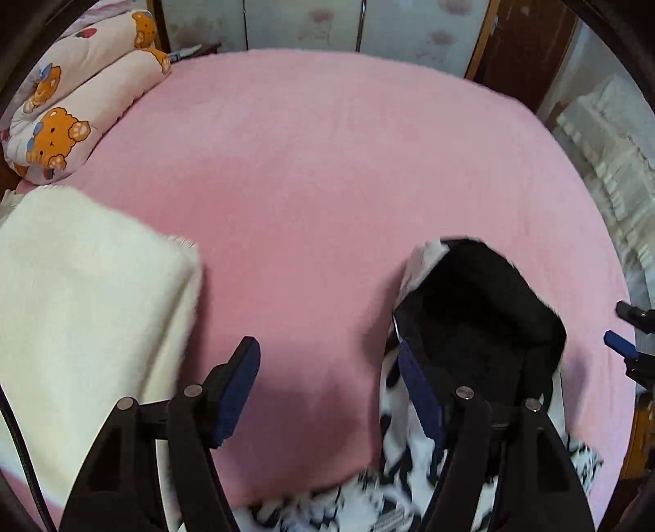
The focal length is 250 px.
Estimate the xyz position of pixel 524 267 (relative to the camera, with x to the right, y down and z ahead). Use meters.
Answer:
(0.291, -0.015, 0.289)

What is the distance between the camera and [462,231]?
0.307 m

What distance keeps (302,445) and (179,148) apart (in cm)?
53.0

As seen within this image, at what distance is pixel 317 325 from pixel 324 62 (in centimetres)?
85.9

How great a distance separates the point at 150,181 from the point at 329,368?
431 mm

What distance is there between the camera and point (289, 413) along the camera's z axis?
0.211 m

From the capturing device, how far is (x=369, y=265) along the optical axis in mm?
281

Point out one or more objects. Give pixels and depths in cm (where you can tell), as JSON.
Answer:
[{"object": "bed sheet", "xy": [327, 184], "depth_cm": 33.8}, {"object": "bedding roll", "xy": [73, 107]}, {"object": "folded cloth", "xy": [82, 295]}, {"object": "garment", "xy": [409, 487]}]

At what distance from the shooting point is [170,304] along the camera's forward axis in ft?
0.521

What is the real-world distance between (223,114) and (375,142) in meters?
0.345

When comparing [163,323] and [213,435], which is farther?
[163,323]

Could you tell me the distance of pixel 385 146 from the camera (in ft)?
1.264

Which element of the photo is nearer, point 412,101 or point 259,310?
point 259,310

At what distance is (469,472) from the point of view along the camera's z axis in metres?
0.039

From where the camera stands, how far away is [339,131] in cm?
40.3

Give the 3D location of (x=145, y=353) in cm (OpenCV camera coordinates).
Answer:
(-12.0, 5.0, 13.1)

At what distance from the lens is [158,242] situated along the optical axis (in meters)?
0.184

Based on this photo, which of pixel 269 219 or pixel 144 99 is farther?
pixel 144 99
